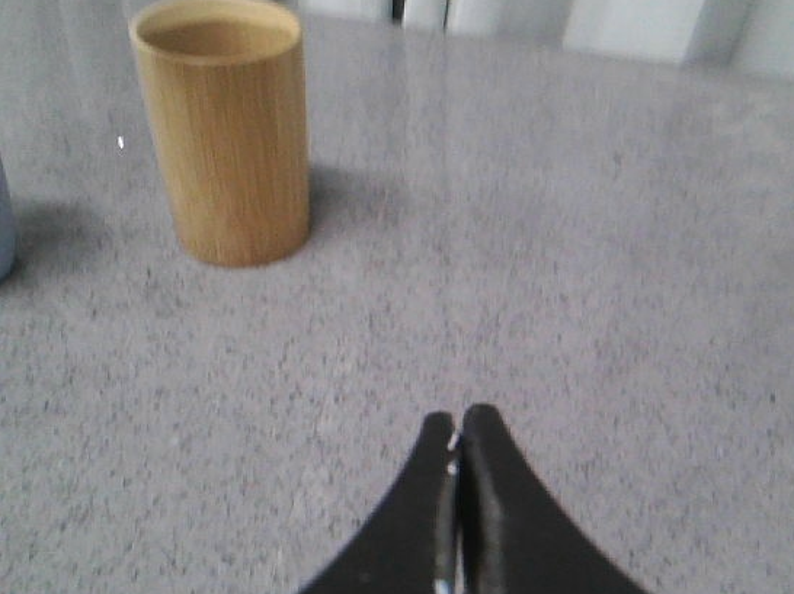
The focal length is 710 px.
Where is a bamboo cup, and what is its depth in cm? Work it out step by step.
Pixel: (252, 70)
Edge pixels: (153, 134), (306, 124)
Apparent size = √((306 - 153)² + (134 - 124)²) = 153 px
Actual size ≈ 7.7 cm
Distance from the camera = focal length × actual size / apparent size = 710 × 7.7 / 153 = 35.7 cm
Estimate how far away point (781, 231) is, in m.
0.504
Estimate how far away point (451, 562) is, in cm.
7.5
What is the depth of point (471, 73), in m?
0.641
